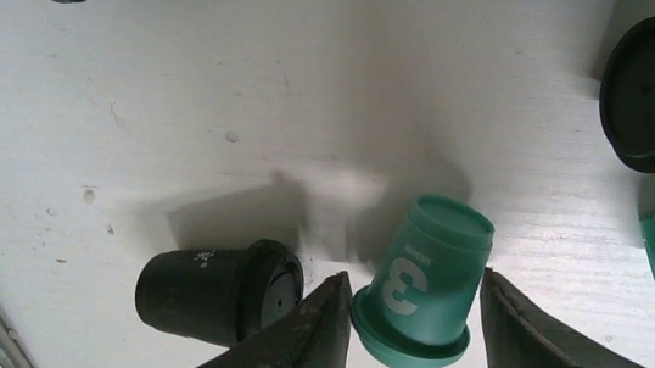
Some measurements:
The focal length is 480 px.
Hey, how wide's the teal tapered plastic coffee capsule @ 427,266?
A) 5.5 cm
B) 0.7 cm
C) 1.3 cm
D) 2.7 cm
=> D
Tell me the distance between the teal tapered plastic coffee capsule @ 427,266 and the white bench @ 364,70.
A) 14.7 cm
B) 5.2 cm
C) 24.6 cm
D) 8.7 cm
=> B
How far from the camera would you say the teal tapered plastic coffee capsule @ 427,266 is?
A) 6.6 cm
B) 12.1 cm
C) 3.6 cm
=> B
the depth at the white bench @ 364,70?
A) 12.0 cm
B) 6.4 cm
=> A
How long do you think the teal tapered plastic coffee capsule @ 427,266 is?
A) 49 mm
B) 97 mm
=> A
